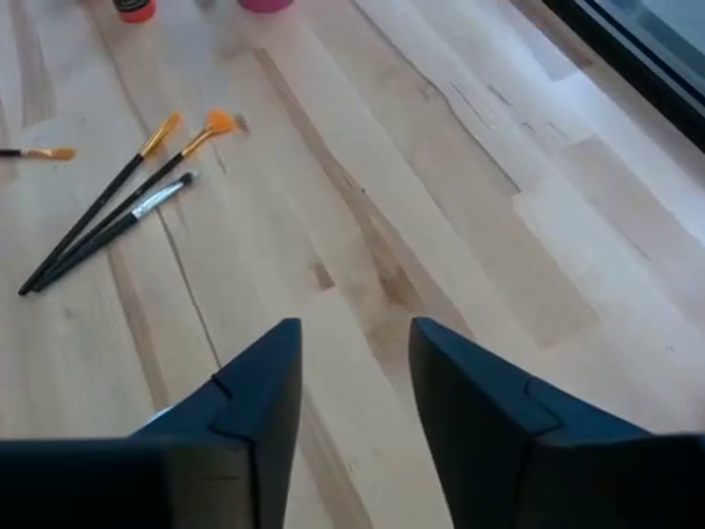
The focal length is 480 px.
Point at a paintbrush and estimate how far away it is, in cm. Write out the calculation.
Location: (125, 222)
Endpoints: (33, 290), (194, 172)
Size in the image = √((194 - 33)² + (290 - 172)²) = 200 px
Actual size ≈ 13.5 cm
Distance = focal length × actual size / size in the image = 480 × 13.5 / 200 = 32.4 cm
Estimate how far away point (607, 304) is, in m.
0.290
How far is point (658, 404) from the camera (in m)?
0.263
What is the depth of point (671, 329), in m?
0.280
